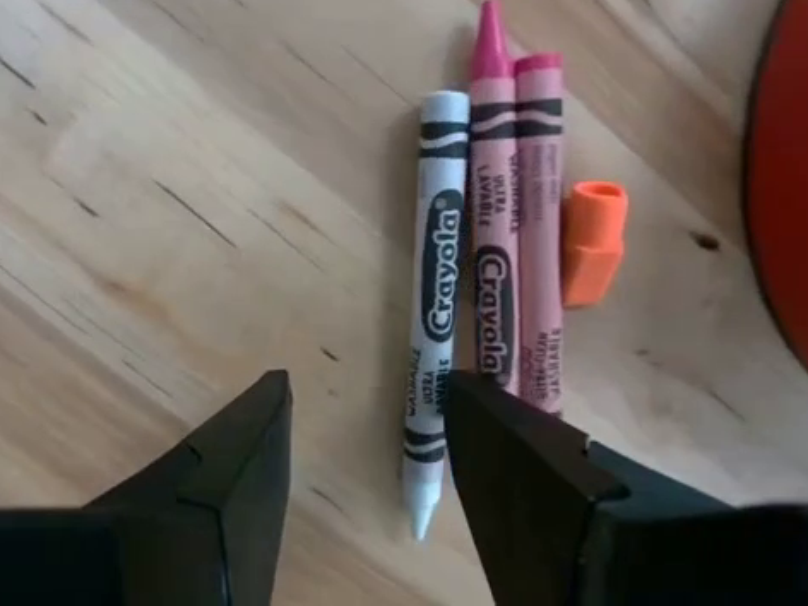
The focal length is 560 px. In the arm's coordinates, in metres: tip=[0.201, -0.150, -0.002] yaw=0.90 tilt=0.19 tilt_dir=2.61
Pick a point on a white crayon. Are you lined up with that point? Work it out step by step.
White crayon: pixel (430, 315)
Where the gripper would land: (374, 376)
Offset right in the image ≈ 0.011 m
Offset up in the image ≈ 0.015 m
Image right, in the arm's axes = (cos(yaw), sin(yaw)) = (cos(0.90), sin(0.90)) = (0.622, 0.783)
Image up, in the arm's axes = (-sin(yaw), cos(yaw)) = (-0.783, 0.622)
Move = offset right * image right + offset up * image up = 0.011 * (0.622, 0.783) + 0.015 * (-0.783, 0.622) = (-0.005, 0.018) m
New position = tip + move = (0.201, -0.150) + (-0.005, 0.018) = (0.196, -0.132) m
Length of the move = sqrt((-0.005)^2 + 0.018^2) = 0.019 m
Lined up (within 0.02 m)? 0.019 < 0.02, so yes
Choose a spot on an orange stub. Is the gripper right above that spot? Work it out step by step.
Orange stub: pixel (589, 243)
Where the gripper would land: (374, 376)
Offset right in the image ≈ 0.041 m
Offset up in the image ≈ 0.029 m
Image right, in the arm's axes = (cos(yaw), sin(yaw)) = (cos(0.90), sin(0.90)) = (0.622, 0.783)
Image up, in the arm's axes = (-sin(yaw), cos(yaw)) = (-0.783, 0.622)
Move = offset right * image right + offset up * image up = 0.041 * (0.622, 0.783) + 0.029 * (-0.783, 0.622) = (0.003, 0.050) m
New position = tip + move = (0.201, -0.150) + (0.003, 0.050) = (0.204, -0.100) m
Length of the move = sqrt(0.003^2 + 0.050^2) = 0.050 m
Lined up (within 0.02 m)? 0.050 >= 0.02, so no
